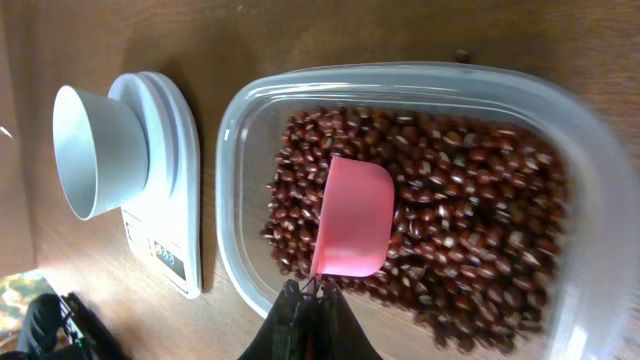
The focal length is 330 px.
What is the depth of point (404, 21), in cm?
17.5
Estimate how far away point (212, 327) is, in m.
0.341
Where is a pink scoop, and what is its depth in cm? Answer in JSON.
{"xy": [356, 214], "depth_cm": 11.9}
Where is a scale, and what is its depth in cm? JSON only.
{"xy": [161, 213], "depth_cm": 32.5}
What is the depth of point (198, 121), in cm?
31.2
